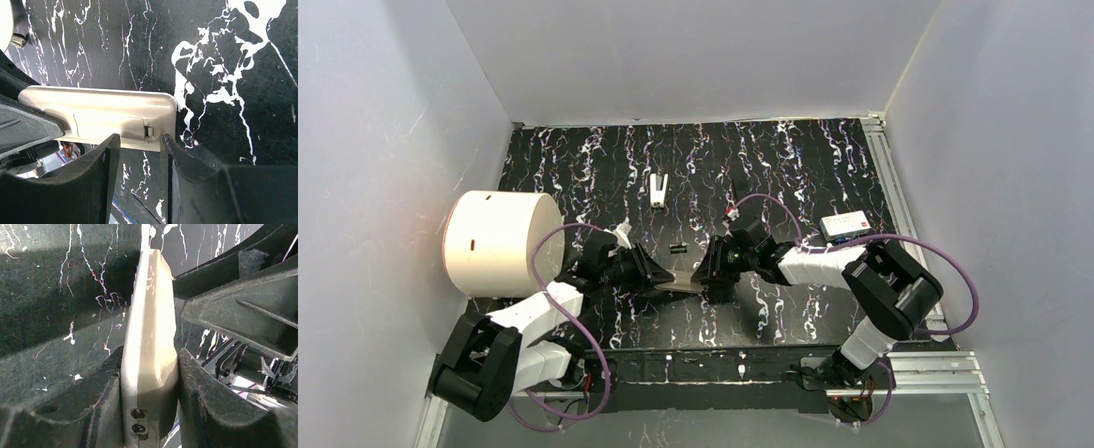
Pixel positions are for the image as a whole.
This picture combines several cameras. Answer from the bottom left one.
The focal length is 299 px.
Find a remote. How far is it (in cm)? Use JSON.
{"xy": [149, 349], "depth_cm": 10.9}
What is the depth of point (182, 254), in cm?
25.9
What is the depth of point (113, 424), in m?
0.09
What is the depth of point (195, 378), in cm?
10.2
